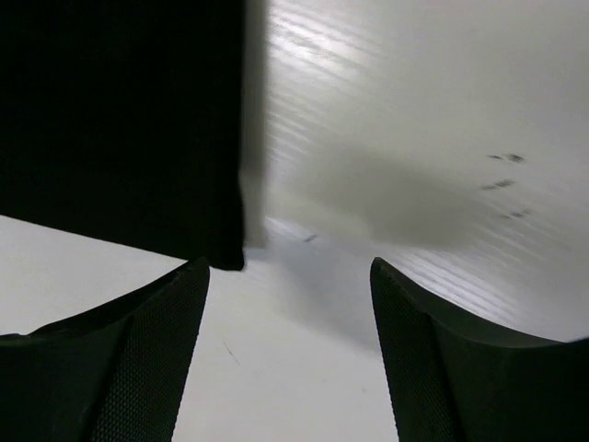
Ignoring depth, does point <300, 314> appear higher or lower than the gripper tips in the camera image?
lower
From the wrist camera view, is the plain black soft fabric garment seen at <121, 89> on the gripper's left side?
yes
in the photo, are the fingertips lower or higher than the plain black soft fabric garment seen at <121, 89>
lower
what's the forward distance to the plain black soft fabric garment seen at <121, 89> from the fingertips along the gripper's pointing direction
7.3 cm
